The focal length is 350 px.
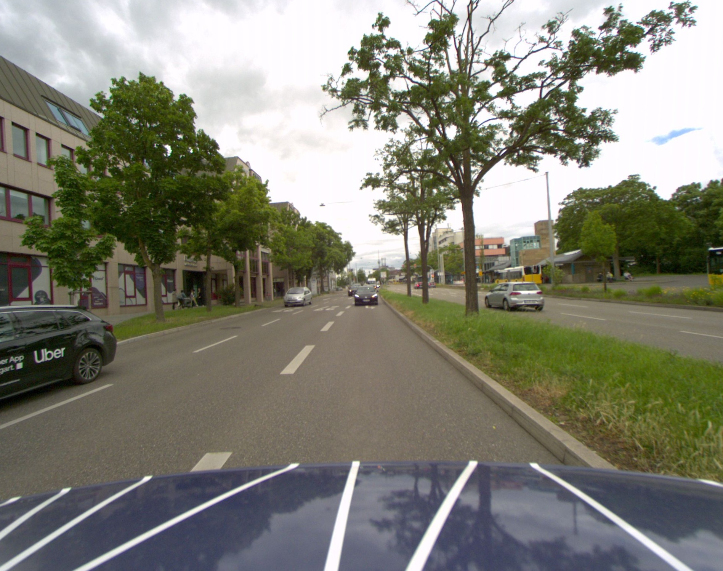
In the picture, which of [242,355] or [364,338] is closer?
[242,355]

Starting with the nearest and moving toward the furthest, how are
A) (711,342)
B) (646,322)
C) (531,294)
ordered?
(711,342)
(646,322)
(531,294)

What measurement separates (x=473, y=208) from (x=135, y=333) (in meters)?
12.8

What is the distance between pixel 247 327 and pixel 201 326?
2.29m

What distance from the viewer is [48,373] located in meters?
5.24

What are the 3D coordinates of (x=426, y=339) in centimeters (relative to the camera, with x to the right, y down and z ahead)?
(172, 146, 928)

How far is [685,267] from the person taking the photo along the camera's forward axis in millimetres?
59434

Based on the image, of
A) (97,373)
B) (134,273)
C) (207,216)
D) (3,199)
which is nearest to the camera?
(97,373)

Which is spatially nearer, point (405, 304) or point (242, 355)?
point (242, 355)

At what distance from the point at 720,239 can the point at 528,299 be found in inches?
2300

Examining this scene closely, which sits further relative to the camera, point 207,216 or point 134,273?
point 134,273

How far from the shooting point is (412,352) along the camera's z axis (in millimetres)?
8368

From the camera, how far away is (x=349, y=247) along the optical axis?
72715mm

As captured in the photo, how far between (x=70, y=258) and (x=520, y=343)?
13180 millimetres

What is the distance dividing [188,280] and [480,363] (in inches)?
1322

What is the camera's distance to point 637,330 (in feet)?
34.6

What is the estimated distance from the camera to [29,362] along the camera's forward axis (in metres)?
4.94

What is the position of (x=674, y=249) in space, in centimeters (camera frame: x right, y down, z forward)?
(5126, -584, 5769)

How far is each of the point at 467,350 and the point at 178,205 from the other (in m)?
17.1

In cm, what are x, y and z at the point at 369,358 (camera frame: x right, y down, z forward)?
(17, 167, 793)

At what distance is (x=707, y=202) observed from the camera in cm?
5376

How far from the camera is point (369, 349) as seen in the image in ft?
29.9

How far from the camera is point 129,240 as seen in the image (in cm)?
1643
